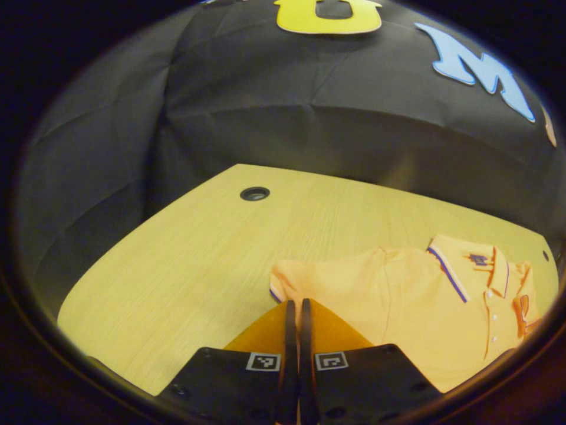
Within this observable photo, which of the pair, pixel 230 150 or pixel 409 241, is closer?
pixel 409 241

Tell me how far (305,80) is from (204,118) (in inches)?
13.86

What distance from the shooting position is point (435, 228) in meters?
0.269

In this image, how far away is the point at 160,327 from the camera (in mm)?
134

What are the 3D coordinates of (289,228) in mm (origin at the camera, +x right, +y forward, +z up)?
(9, 285, -27)

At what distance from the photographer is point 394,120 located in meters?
0.317

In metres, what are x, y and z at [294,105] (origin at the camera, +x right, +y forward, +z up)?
(0.023, 0.395, 0.299)

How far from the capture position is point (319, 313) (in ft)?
0.376

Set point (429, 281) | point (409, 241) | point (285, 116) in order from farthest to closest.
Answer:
1. point (285, 116)
2. point (409, 241)
3. point (429, 281)

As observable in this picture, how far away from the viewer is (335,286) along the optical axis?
177 mm

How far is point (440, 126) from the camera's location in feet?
0.871

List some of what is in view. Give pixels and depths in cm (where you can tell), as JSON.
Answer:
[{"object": "wooden table", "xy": [184, 254], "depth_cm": 23.5}, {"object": "striped collar", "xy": [467, 262]}, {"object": "orange polo shirt", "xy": [421, 306], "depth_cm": 14.1}]

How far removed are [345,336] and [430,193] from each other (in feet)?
1.508

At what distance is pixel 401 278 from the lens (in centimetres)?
17.7

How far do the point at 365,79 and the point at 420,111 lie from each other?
5.71 inches

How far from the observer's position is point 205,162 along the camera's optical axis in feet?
2.017

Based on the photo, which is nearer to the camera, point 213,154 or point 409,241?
point 409,241

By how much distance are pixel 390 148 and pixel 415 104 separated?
0.143 metres
